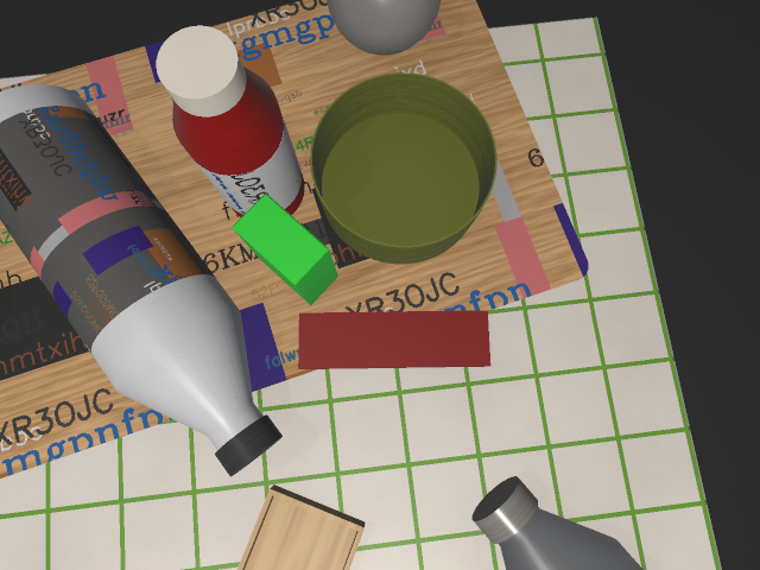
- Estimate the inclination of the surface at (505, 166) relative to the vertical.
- ~90°.
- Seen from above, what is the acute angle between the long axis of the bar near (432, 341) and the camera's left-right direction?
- ~1°.
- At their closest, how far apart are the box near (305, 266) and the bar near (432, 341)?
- ~0.5 cm.
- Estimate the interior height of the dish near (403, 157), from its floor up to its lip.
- ~3.9 cm.
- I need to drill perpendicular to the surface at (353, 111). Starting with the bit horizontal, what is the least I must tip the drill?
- ~2°.
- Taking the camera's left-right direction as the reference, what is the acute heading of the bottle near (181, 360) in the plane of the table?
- ~52°.
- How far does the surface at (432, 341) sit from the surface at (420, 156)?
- ~11.2 cm.
